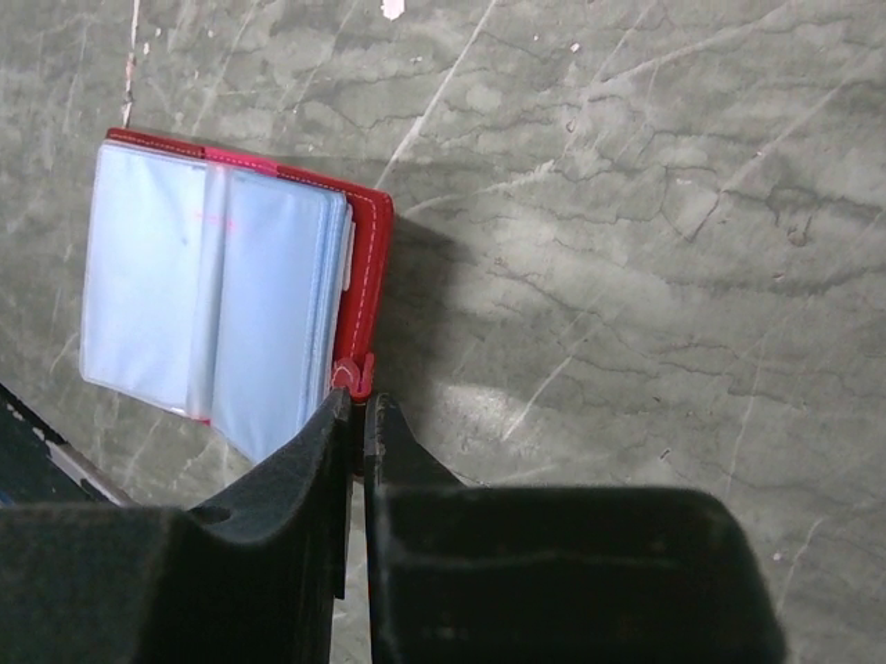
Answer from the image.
Q1. left/right distance from the fingertips to the wallet near (240, 242)
Answer in inches. Number only. Count right as positive.
A1. -1.6

Q2. Is the red cover near (370, 201) less than 4 inches from the gripper's fingertips?
A2. Yes

Q3. tcp to the wallet near (240, 242) along the approach axis, how far
Answer in inches. Number only.
A3. 2.4

